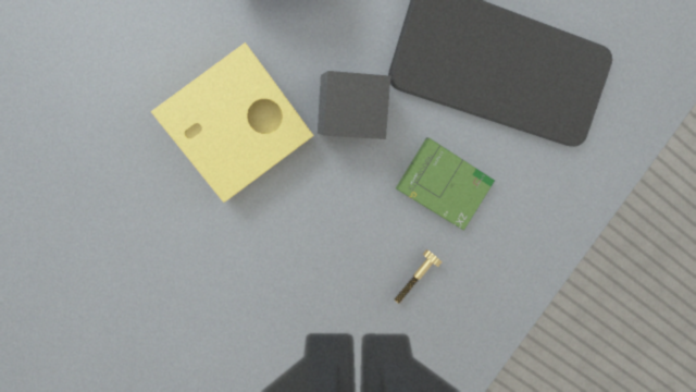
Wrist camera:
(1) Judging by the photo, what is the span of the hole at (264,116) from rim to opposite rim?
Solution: about 2.2 centimeters
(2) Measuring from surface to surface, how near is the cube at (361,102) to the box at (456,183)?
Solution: about 3.3 centimeters
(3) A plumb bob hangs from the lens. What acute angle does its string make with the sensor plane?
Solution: about 78 degrees
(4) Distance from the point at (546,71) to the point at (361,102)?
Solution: about 14.3 centimeters
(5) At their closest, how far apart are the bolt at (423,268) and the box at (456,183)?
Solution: about 2.5 centimeters
